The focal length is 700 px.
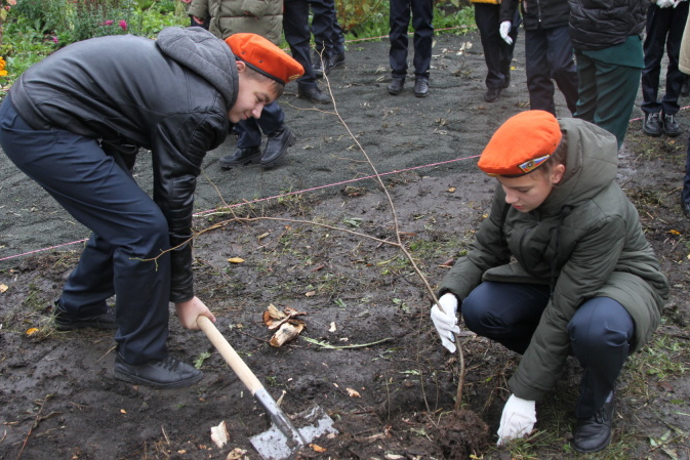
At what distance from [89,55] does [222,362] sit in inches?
53.7

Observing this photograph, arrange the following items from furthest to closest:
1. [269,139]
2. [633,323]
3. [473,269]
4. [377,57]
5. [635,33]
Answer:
[377,57], [269,139], [635,33], [473,269], [633,323]

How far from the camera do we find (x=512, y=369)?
293 cm

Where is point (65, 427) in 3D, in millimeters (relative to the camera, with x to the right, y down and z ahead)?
(-1051, 743, 2618)

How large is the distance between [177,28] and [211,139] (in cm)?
46

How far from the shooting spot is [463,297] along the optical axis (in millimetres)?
2726

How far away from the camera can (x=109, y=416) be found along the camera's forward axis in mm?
2687

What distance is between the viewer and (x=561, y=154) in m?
2.25

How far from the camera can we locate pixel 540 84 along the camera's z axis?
205 inches

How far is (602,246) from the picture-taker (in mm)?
2303

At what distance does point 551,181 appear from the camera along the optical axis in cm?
226

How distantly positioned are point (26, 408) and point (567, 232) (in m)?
2.12

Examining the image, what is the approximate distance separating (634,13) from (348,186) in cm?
196

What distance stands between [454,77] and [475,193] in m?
2.85

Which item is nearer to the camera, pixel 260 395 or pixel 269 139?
pixel 260 395

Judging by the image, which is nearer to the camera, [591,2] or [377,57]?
[591,2]

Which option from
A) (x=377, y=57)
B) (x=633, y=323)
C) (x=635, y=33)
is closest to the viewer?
(x=633, y=323)

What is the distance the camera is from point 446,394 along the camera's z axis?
2.84 meters

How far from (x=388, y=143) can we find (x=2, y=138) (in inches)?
127

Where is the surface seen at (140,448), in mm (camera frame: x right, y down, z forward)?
(-741, 793, 2540)

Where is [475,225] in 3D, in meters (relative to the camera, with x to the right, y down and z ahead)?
(0.76, -0.02, 4.08)

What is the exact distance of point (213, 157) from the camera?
17.1 ft

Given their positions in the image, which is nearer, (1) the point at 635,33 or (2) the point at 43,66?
(2) the point at 43,66
